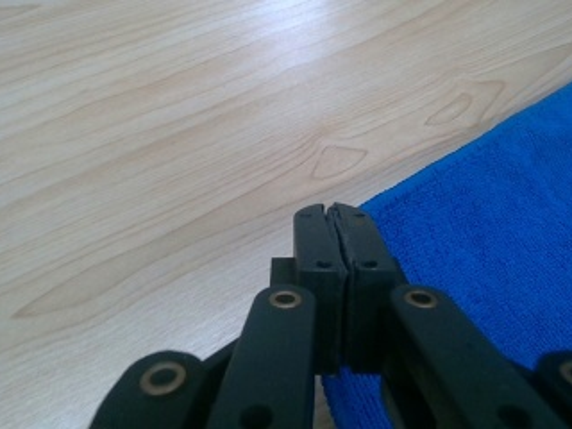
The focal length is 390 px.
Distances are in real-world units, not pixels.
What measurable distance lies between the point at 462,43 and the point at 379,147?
0.328 feet

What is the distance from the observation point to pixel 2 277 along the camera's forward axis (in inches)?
5.66

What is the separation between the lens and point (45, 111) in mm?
181

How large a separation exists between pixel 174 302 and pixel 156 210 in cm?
4.1

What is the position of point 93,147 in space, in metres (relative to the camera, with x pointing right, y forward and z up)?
(-0.086, 0.174, 0.030)

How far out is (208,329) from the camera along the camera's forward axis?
14.1cm

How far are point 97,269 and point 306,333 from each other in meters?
0.11

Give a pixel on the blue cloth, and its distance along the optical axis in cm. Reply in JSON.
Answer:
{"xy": [535, 242], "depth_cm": 16.5}

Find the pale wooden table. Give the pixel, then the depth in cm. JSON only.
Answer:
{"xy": [131, 152], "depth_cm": 17.4}

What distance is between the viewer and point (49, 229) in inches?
6.05

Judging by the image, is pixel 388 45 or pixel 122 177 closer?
pixel 122 177

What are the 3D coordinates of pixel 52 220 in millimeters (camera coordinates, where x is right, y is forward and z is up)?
(-94, 156, -3)

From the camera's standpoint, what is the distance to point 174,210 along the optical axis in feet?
0.53

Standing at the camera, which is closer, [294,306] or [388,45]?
[294,306]

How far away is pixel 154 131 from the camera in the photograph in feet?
0.59

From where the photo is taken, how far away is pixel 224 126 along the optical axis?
18.5cm

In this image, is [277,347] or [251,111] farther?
[251,111]

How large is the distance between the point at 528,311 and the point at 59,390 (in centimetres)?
16.8

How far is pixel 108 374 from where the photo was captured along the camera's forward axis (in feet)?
0.43
